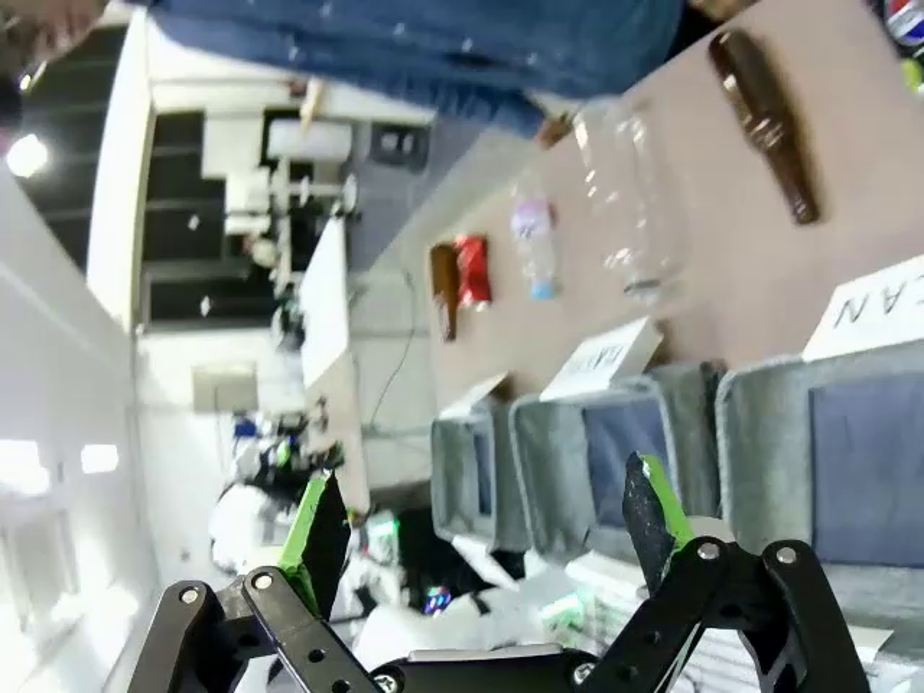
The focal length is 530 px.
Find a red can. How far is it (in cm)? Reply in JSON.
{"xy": [469, 246], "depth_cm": 92.3}
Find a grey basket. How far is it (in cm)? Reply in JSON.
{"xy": [563, 511], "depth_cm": 68.9}
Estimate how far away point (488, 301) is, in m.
0.922
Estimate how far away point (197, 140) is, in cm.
537.4
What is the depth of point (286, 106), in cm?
550.1
